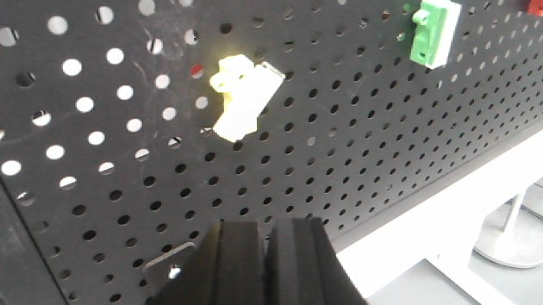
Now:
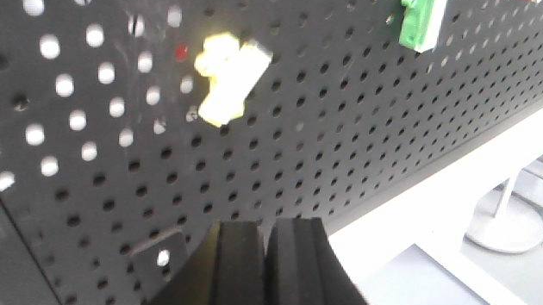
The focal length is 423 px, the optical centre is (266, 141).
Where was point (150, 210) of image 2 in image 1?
[163, 224]
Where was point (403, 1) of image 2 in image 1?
[415, 18]
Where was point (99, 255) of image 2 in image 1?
[113, 269]
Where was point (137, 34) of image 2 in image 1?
[155, 52]
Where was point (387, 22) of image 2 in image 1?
[398, 39]
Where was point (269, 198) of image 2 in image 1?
[279, 213]
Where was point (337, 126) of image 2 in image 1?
[348, 141]
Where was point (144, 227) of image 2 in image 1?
[157, 242]
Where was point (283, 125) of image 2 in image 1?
[295, 140]
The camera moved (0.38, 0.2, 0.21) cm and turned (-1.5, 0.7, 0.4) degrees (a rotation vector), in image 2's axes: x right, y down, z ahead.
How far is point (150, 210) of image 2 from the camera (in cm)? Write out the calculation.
Match in image 1: (163, 224)
Lens distortion: small
With the camera's turn undone = (163, 224) rotated by (1.5, -0.7, -0.4) degrees = (159, 214)
Parallax in x = 159 - 150 = 9 px, too small to triangulate
Estimated depth ~ 21.8 cm
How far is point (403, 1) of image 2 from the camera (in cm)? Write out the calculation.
Match in image 1: (415, 18)
Lens distortion: small
With the camera's turn undone = (415, 18) rotated by (1.5, -0.7, -0.4) degrees = (409, 5)
Parallax in x = 409 - 403 = 6 px, too small to triangulate
Estimated depth ~ 23.6 cm
